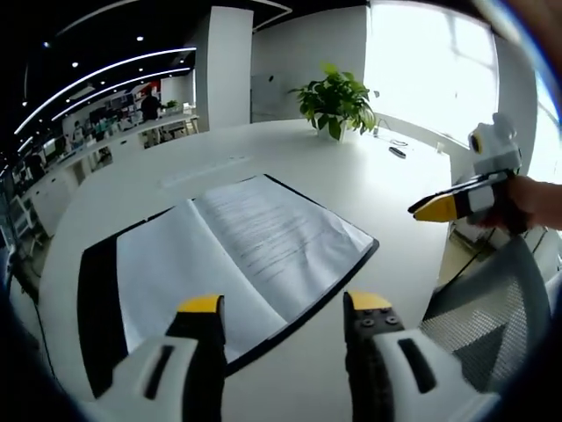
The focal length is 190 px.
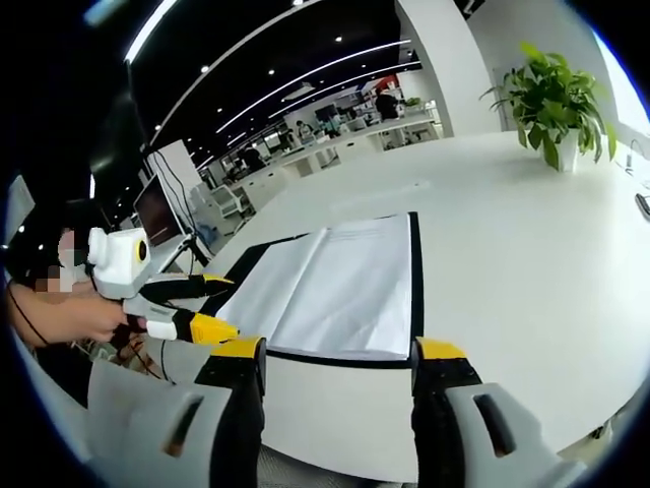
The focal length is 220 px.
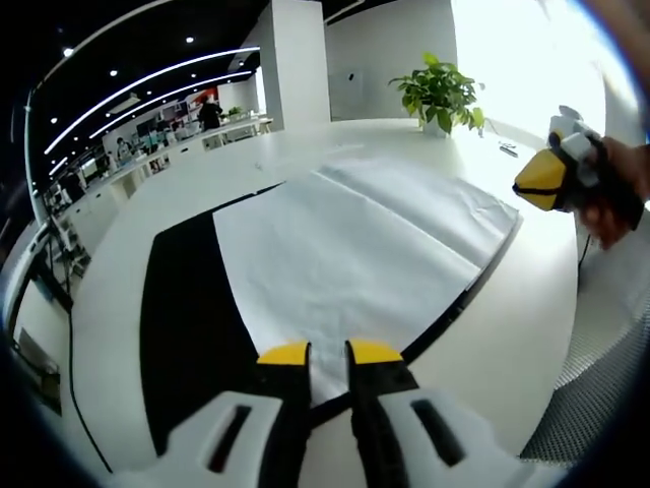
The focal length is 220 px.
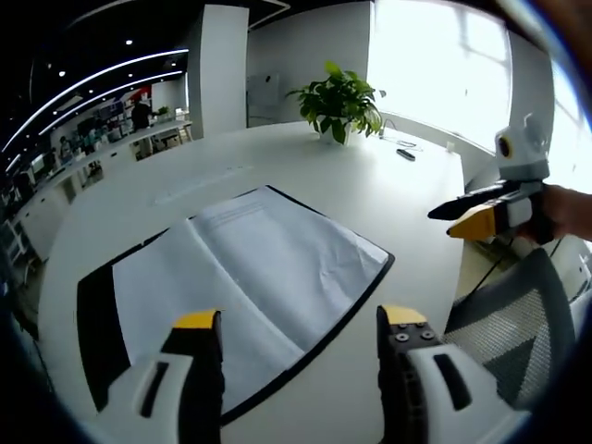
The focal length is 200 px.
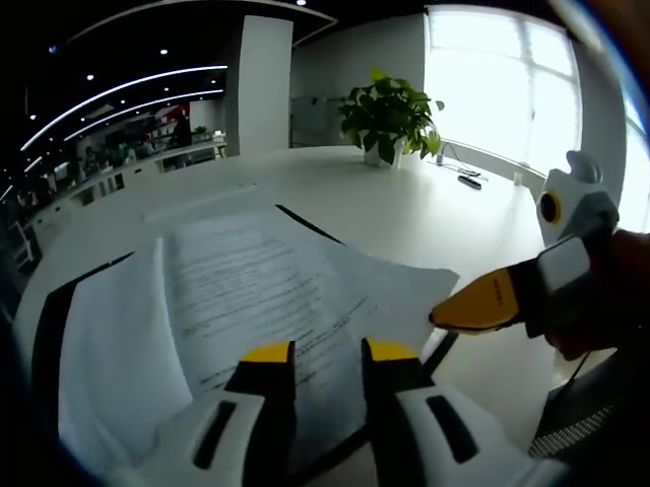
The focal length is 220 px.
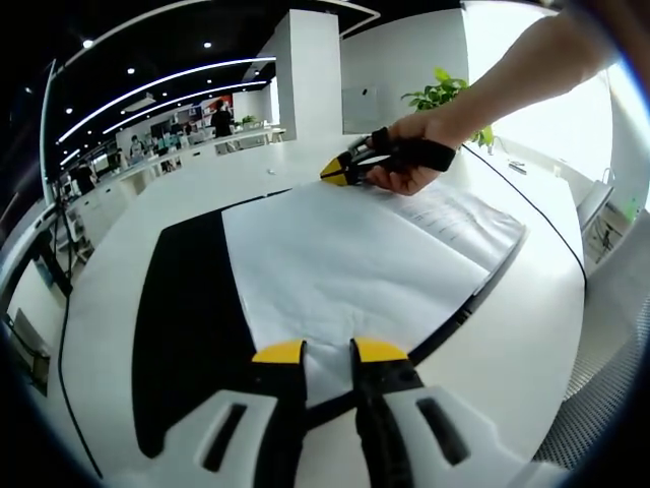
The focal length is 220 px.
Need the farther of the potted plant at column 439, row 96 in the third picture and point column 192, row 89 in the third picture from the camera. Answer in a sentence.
Between point column 192, row 89 in the third picture and the potted plant at column 439, row 96 in the third picture, the one that lies farther from the camera is point column 192, row 89 in the third picture.
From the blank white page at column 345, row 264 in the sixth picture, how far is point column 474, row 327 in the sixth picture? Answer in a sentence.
The segment joining the blank white page at column 345, row 264 in the sixth picture and point column 474, row 327 in the sixth picture has a length of 11.8 cm.
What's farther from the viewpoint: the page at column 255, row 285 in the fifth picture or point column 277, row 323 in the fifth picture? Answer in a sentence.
Measured from the camera, the farther of the page at column 255, row 285 in the fifth picture and point column 277, row 323 in the fifth picture is the page at column 255, row 285 in the fifth picture.
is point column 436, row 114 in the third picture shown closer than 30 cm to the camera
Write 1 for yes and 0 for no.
0
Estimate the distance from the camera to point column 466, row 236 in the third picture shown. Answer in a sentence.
In camera coordinates, point column 466, row 236 in the third picture shown has a depth of 19.0 cm.
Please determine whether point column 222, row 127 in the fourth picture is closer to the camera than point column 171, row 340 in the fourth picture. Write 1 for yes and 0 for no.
0
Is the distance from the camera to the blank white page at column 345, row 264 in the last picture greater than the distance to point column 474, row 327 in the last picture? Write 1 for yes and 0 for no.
1
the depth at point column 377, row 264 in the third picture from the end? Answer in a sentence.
The distance between the camera and point column 377, row 264 in the third picture from the end comes out to 25.0 cm.
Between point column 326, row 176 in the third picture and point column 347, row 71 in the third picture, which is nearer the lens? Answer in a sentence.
Between point column 347, row 71 in the third picture and point column 326, row 176 in the third picture, the one that comes first in depth is point column 326, row 176 in the third picture.
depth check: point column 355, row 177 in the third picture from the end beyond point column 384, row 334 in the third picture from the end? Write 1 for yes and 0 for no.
1
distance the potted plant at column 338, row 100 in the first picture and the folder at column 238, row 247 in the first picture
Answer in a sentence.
The vector from the potted plant at column 338, row 100 in the first picture to the folder at column 238, row 247 in the first picture has a length of 69.8 cm.
